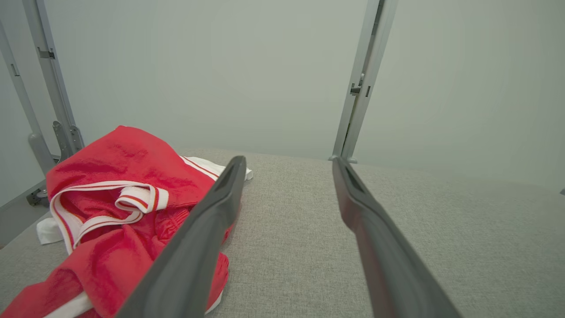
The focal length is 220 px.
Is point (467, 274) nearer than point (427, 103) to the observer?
Yes

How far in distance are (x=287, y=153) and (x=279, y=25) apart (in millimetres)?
410

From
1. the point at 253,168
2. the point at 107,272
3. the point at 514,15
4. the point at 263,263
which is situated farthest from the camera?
the point at 514,15

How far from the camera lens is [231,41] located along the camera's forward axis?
633 millimetres

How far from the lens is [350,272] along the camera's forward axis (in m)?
0.239

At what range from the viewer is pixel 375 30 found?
623 mm

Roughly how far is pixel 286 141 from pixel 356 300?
1.945 feet

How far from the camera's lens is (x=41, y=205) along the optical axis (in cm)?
69.6

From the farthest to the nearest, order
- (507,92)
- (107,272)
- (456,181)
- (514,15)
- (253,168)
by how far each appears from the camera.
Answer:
(507,92), (514,15), (456,181), (253,168), (107,272)

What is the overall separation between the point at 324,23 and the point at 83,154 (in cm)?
62.8

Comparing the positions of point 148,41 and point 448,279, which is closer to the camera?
point 448,279

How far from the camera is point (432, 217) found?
33.6 cm

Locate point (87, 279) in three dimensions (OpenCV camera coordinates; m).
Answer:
(-0.148, 0.096, 0.155)

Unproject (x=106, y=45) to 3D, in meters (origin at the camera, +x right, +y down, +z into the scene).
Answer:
(-0.547, -0.335, 0.644)

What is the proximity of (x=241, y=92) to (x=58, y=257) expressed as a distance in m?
0.582

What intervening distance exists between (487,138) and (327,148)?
1.859 feet

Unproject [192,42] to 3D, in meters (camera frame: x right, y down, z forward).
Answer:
(-0.270, -0.333, 0.637)

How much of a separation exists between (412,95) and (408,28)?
200 millimetres

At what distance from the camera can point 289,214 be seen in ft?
1.011

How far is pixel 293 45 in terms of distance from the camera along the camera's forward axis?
63.5 cm

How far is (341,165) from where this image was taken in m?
0.099

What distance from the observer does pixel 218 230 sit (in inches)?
2.90

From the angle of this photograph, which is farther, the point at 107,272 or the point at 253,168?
the point at 253,168
